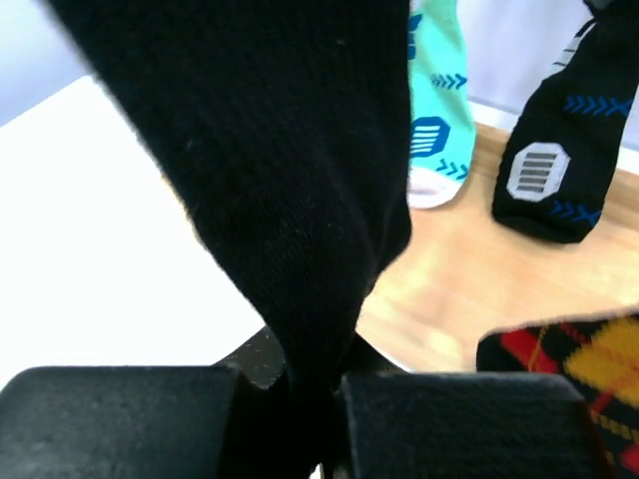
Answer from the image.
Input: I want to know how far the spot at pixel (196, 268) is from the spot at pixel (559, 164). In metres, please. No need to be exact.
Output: 0.33 m
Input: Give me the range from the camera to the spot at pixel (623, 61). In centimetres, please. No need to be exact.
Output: 29 cm
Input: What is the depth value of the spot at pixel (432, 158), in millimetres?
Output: 360 mm
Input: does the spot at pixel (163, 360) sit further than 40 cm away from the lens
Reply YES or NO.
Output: NO
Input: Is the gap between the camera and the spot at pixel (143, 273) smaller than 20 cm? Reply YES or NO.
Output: NO
